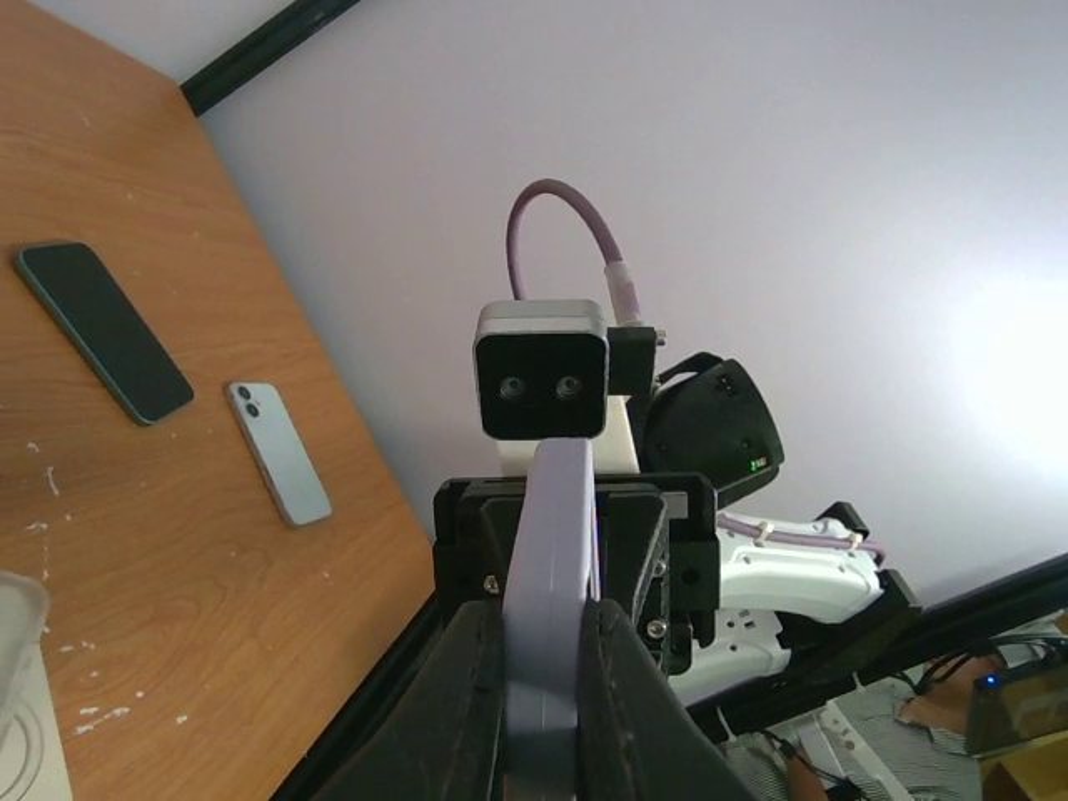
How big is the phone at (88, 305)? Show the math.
Physical size ≈ 14.7 cm
Opposite edges: (42, 245), (171, 413)
Size in the image = √((171 − 42)² + (413 − 245)²) = 212 px
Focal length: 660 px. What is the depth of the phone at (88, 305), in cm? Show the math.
Distance from the camera = focal length × physical size / size in the image = 660 × 14.7 / 212 = 45.8 cm
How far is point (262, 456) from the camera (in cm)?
58.5
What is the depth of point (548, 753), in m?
0.078
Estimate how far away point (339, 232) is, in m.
0.836
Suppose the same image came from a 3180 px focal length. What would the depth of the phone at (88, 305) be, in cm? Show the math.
Distance from the camera = focal length × physical size / size in the image = 3180 × 14.7 / 212 = 220.5 cm
